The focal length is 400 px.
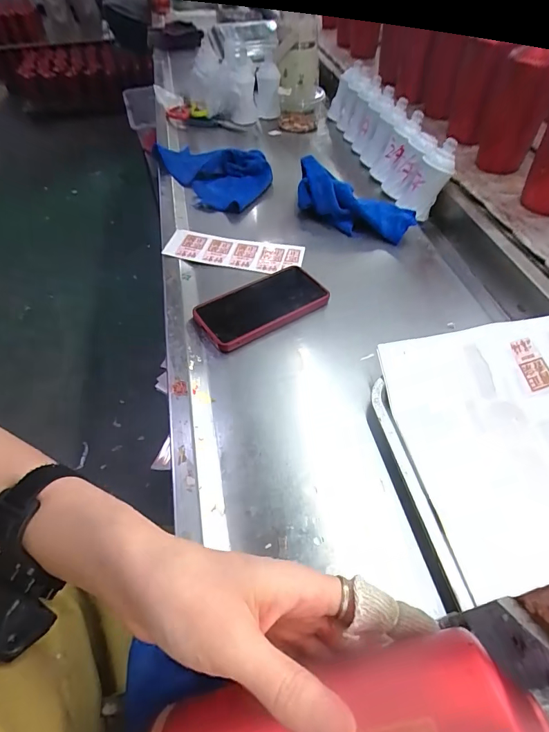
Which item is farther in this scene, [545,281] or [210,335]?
[545,281]

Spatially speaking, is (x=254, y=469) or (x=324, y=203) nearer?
(x=254, y=469)

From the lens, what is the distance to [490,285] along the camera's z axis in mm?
638

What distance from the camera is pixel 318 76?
3.670 ft

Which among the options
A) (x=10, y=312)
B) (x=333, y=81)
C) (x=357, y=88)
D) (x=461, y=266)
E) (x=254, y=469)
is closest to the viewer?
(x=254, y=469)

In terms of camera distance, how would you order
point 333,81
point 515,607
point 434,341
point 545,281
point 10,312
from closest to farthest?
point 515,607 < point 434,341 < point 545,281 < point 333,81 < point 10,312

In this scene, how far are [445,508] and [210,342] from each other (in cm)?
31.6

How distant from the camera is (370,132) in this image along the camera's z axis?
2.862 ft

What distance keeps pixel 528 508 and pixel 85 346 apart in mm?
1311

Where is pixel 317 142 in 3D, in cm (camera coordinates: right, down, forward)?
(10.5, -55.3, 98.6)

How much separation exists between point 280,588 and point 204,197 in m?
0.655

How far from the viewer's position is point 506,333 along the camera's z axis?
44.2 centimetres

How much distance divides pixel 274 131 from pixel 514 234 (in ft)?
2.140

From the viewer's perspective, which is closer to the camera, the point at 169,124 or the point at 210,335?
the point at 210,335

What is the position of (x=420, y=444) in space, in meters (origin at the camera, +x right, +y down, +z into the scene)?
(0.153, 0.082, 0.418)

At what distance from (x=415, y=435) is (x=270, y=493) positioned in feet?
0.546

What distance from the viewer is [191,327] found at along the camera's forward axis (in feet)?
1.620

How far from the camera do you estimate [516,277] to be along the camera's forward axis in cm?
62.2

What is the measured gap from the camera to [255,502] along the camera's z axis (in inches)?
14.13

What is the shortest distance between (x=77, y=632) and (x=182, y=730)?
0.233 meters

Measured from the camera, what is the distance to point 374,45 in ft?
3.957

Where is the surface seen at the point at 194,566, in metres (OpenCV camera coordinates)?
(-0.040, 0.100, 0.200)

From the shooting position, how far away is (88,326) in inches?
57.26
